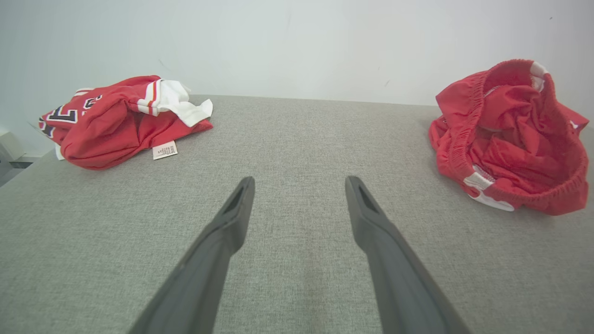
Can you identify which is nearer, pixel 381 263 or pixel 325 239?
pixel 381 263

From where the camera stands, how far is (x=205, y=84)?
60.9cm

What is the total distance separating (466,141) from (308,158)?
0.170 metres

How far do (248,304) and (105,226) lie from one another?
0.148 meters

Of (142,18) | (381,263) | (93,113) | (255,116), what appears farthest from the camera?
(142,18)

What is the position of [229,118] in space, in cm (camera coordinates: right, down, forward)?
(-10.6, -9.2, 35.3)

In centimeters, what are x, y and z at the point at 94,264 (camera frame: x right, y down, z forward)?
(-15.7, 6.7, 16.8)

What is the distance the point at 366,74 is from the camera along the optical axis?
23.74 inches

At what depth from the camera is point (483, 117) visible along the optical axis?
26.5cm

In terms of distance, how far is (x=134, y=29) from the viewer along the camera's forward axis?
0.529 meters

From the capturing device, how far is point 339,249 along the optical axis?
0.186 meters

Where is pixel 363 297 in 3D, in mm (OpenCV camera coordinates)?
(47, 86, 161)

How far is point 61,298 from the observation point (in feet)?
0.490

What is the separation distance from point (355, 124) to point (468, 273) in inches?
9.39

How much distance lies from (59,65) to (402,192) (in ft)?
2.881

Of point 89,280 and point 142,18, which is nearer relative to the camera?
point 89,280

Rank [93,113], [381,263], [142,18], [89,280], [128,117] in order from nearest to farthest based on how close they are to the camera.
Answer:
1. [381,263]
2. [89,280]
3. [93,113]
4. [128,117]
5. [142,18]

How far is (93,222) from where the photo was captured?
0.195 m

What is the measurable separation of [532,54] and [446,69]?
0.236 metres

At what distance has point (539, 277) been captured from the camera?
0.578 ft

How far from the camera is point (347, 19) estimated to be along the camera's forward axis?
20.84 inches

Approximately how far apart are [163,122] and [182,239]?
0.167m
